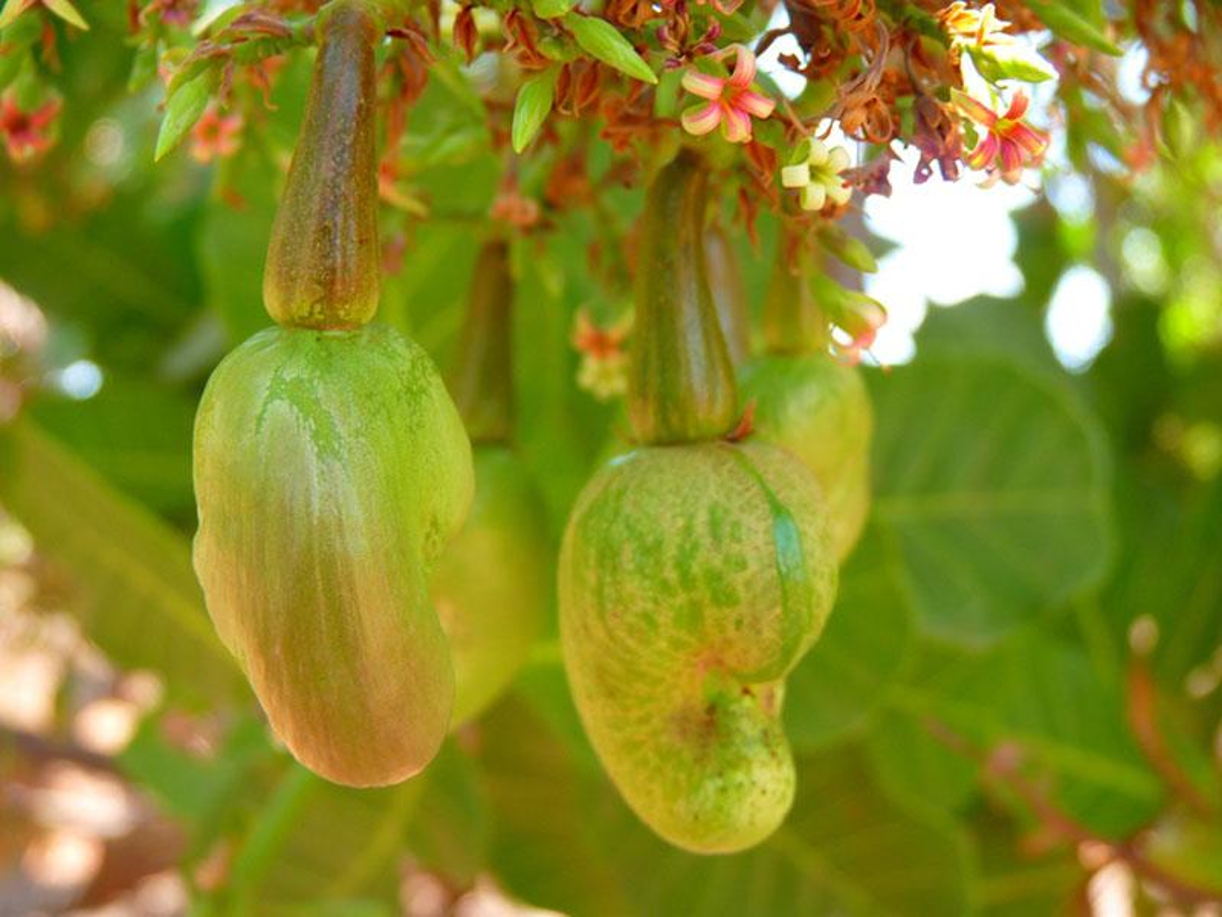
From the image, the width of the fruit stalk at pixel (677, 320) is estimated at 0.007 m.
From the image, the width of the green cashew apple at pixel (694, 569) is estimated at 0.024 m.
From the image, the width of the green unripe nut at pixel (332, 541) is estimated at 0.021 m.
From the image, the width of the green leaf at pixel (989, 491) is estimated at 0.046 m.
